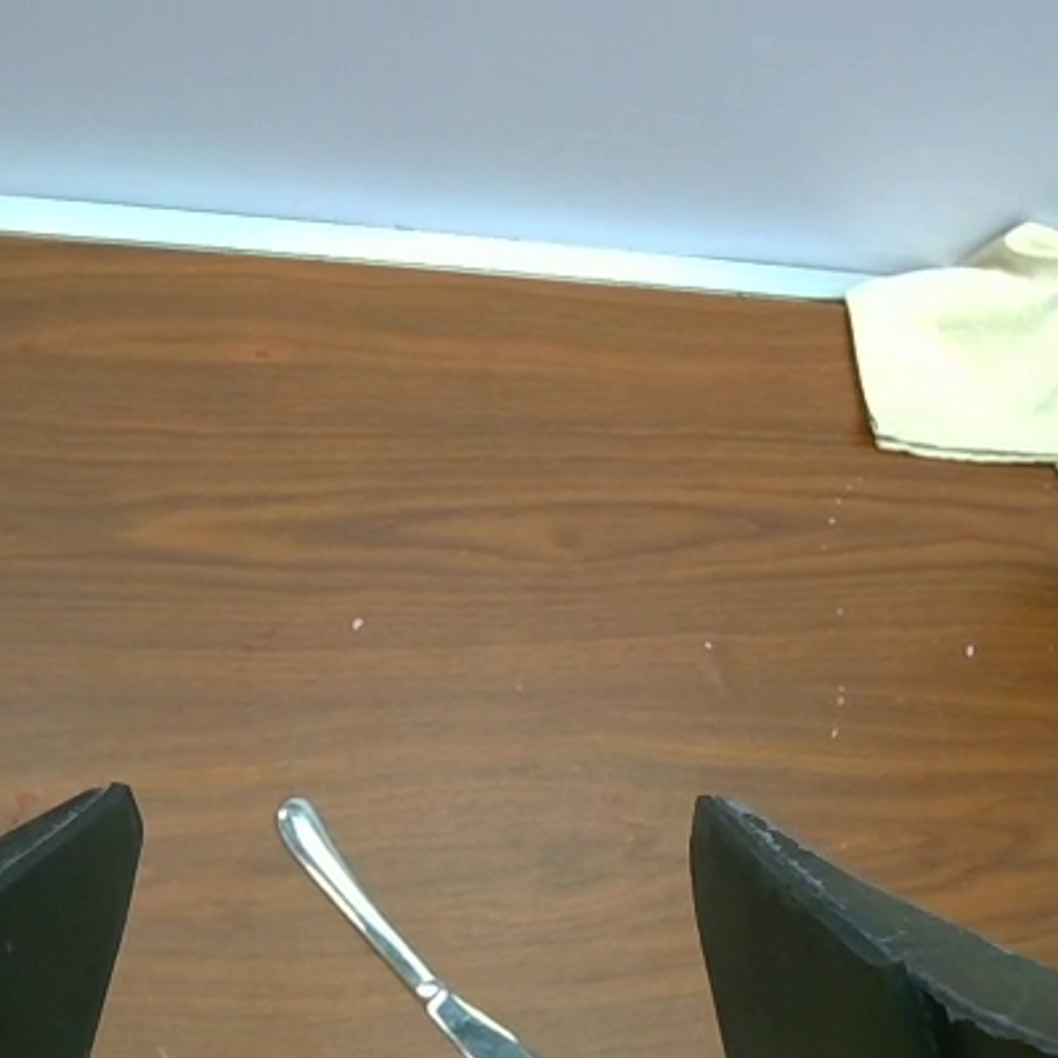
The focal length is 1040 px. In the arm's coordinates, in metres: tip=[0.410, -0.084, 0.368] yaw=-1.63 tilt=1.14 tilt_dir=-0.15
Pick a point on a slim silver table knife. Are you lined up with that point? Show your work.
Slim silver table knife: pixel (483, 1040)
Going straight down, the gripper lands at: (283, 911)
Error right in the picture: about 0.096 m
Error up in the picture: about -0.058 m
Picture right, in the arm's axes = (cos(yaw), sin(yaw)) = (cos(-1.63), sin(-1.63)) = (-0.059, -0.998)
Picture up, in the arm's axes = (-sin(yaw), cos(yaw)) = (0.998, -0.059)
Move = error right * picture right + error up * picture up = 0.096 * (-0.059, -0.998) + (-0.058) * (0.998, -0.059) = (-0.064, -0.092) m
New position = tip + move = (0.410, -0.084) + (-0.064, -0.092) = (0.346, -0.176) m
Distance to move = sqrt((-0.064)^2 + (-0.092)^2) = 0.112 m
Lined up (within 0.02 m)? 0.112 >= 0.02, so no
